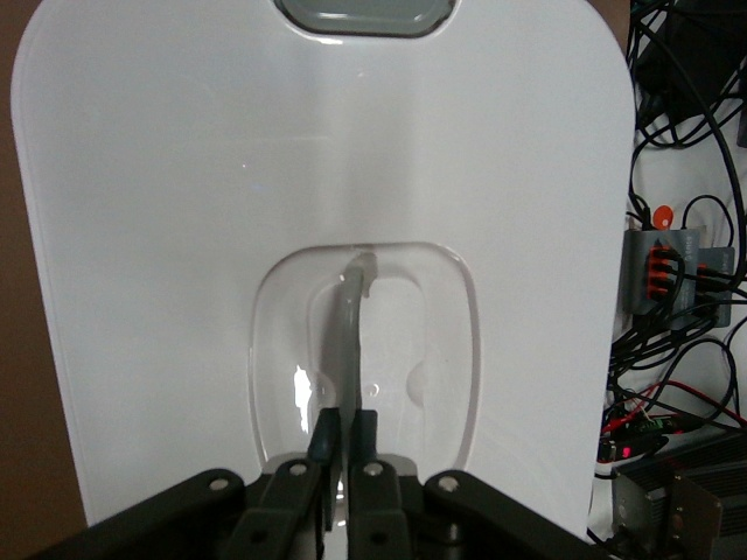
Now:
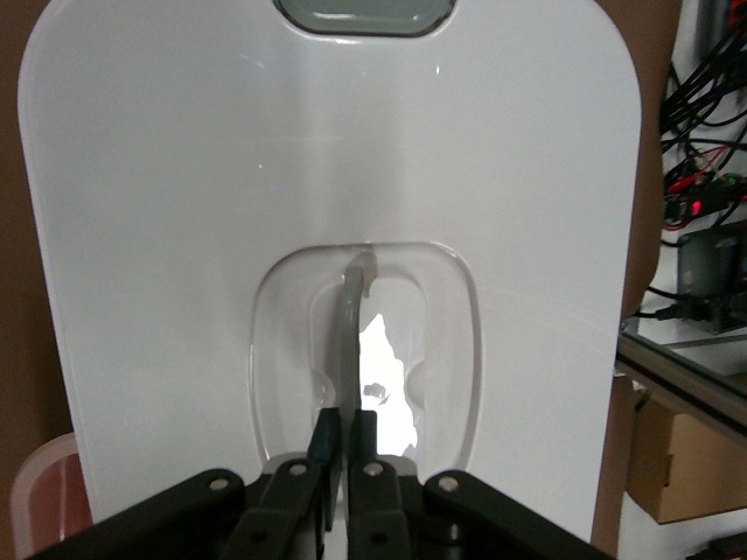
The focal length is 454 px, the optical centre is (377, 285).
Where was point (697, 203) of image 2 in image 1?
[626, 449]
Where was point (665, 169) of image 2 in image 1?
hidden
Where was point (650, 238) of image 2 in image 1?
hidden
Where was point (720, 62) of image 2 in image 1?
[641, 323]
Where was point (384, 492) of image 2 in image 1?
on the gripper
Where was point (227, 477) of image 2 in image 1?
on the gripper
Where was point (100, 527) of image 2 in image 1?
on the gripper
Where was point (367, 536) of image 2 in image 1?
on the gripper
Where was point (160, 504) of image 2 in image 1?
on the gripper
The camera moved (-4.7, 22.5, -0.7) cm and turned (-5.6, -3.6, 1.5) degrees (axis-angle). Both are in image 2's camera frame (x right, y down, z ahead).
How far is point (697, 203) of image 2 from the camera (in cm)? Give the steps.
Same point in image 1: (626, 449)
Lens distortion: small
With the camera's turn undone = (626, 449) rotated by (5.6, 3.6, -1.5) degrees = (660, 399)
Disparity in y = 399 - 203 = 196 px
Pixels from centre = 399 - 285 = 114 px
Depth = (focal length * move down - pixels from centre * move ahead) / disparity = (454 * 22.5 - 114 * (-0.7)) / 196 = (10215 - (-79.8)) / 196 = 10294.8 / 196 = 52.5 cm
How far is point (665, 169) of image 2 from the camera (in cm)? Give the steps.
Same point in image 1: hidden, so can't triangulate
Depth ~ 52.9 cm
